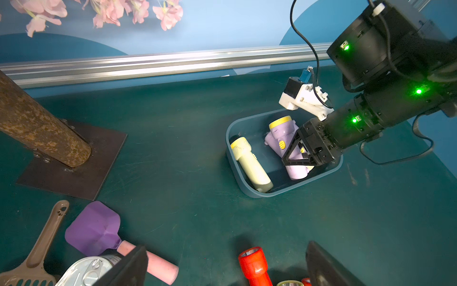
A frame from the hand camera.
If you traced a finger across the picture starting from its left side, would it hit the pale green flashlight located at <250, 164> after the pink handle?
yes

If a reach ended at the pink handle instead of the red flashlight located at <254, 268>, which way must the arm go to fix it, right or left?
right

